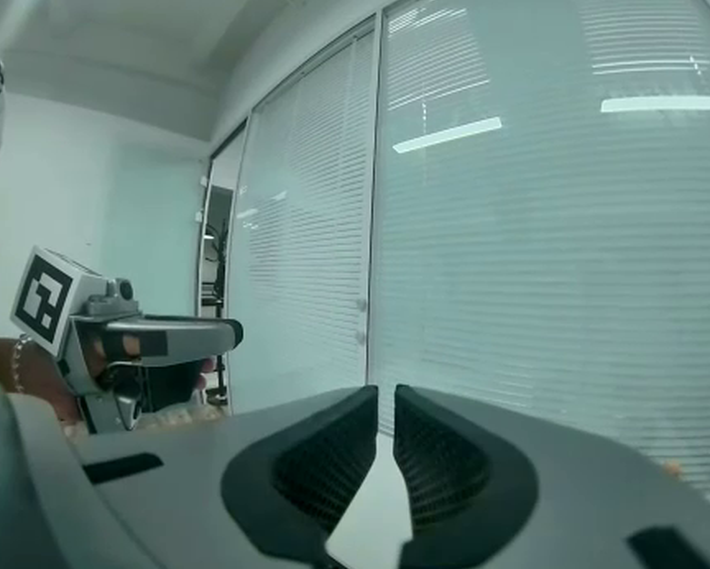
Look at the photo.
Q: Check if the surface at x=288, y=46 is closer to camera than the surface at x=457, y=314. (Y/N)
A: N
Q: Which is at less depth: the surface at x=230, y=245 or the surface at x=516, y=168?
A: Closer: the surface at x=516, y=168
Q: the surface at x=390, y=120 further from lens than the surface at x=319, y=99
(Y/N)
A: N
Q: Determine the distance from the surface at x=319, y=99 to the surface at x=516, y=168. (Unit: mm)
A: They're about 884 mm apart.
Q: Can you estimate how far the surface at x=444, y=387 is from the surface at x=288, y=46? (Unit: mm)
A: They're about 1966 mm apart.
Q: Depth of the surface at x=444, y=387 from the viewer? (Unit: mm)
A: Somewhere near 566 mm.
